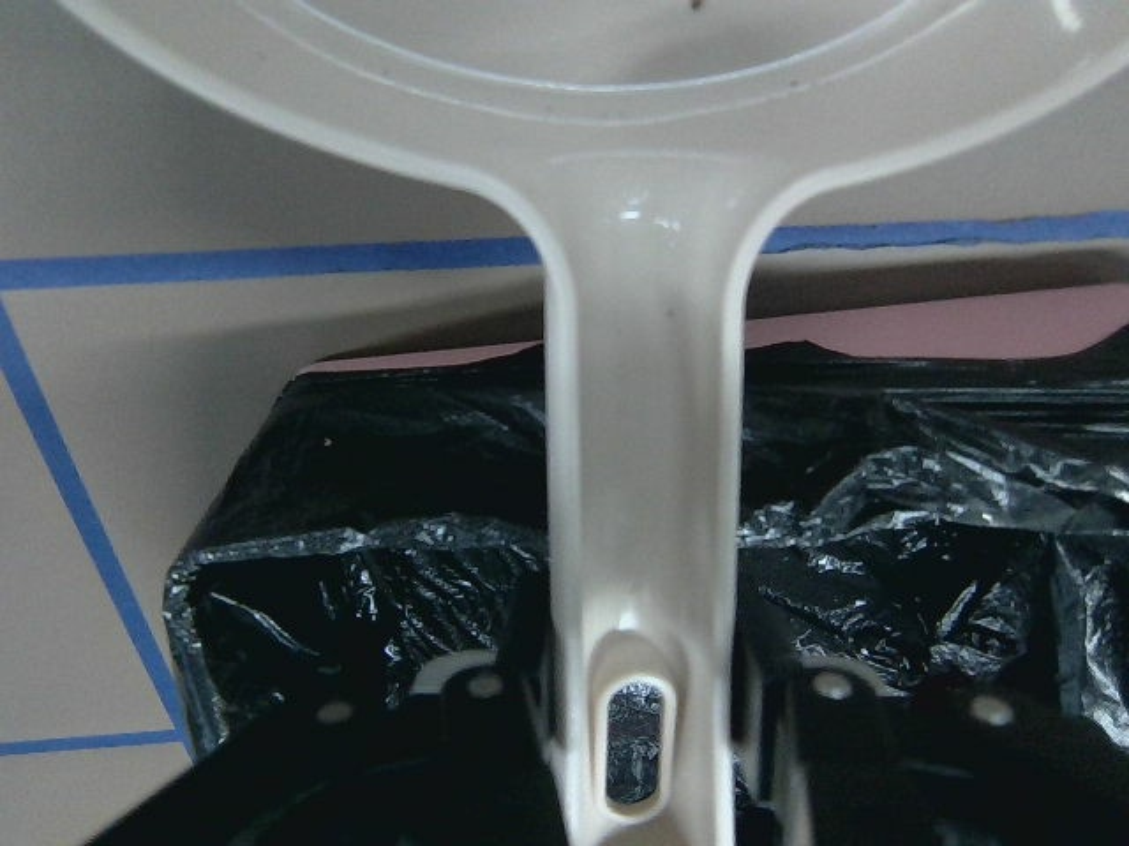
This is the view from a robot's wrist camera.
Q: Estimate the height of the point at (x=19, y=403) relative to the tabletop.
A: Measured up from the tabletop, the point at (x=19, y=403) is at 0.0 cm.
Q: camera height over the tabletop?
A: The camera is 23.5 cm above the tabletop.
